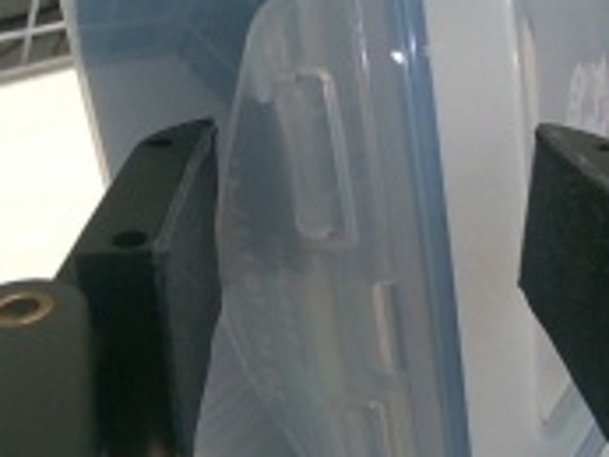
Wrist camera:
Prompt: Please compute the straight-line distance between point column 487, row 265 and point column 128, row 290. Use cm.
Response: The straight-line distance between point column 487, row 265 and point column 128, row 290 is 8.5 centimetres.

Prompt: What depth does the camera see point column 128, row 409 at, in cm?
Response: Point column 128, row 409 is at a depth of 8.4 centimetres.

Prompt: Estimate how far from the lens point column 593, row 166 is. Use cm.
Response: Measured from the camera, point column 593, row 166 is 9.8 centimetres away.

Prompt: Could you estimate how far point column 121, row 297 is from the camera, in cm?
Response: From the lens, point column 121, row 297 is about 8.1 centimetres away.

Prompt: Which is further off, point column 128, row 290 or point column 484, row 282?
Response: Of point column 128, row 290 and point column 484, row 282, the camera is farther from point column 484, row 282.

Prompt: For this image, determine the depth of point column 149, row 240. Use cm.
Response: Point column 149, row 240 is at a depth of 8.1 centimetres.

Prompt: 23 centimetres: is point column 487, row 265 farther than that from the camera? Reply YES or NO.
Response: NO

